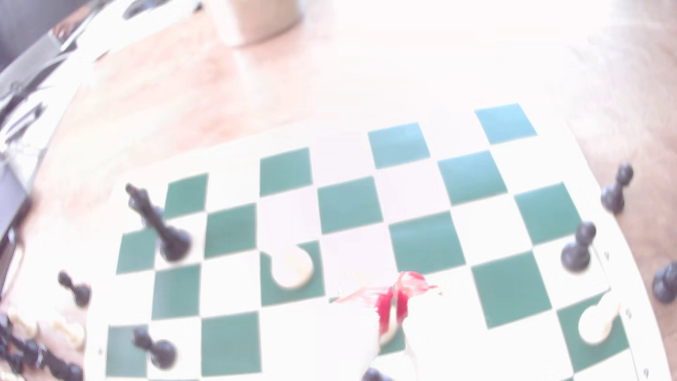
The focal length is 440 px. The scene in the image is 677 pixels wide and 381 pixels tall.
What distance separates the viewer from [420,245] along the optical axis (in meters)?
0.230

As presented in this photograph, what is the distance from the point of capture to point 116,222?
282mm

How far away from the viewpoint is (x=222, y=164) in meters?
0.297

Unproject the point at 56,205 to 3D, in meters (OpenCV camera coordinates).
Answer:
(-0.282, 0.006, 0.314)

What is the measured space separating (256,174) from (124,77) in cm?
29.4

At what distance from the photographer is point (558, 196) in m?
0.232

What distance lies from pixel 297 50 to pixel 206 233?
20.1 centimetres

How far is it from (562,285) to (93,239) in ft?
1.042

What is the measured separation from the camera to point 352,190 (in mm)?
262

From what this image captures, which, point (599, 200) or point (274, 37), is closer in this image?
point (599, 200)

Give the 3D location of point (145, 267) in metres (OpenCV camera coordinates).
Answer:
(-0.137, 0.044, 0.252)

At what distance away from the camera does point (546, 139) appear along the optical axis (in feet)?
0.853

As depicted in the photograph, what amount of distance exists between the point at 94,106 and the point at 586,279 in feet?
1.656

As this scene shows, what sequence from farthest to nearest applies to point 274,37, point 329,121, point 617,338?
1. point 274,37
2. point 329,121
3. point 617,338

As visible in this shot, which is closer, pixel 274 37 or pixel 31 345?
pixel 31 345

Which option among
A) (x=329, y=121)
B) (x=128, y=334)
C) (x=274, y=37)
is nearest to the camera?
(x=128, y=334)

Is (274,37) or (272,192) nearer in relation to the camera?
(272,192)

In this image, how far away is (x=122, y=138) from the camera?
0.352 meters

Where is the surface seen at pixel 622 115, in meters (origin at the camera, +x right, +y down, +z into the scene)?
(0.201, -0.064, 0.263)

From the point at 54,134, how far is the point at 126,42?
0.634 ft

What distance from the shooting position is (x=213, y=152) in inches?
12.11

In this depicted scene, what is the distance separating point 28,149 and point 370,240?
1.545 ft

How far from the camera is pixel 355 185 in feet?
0.867
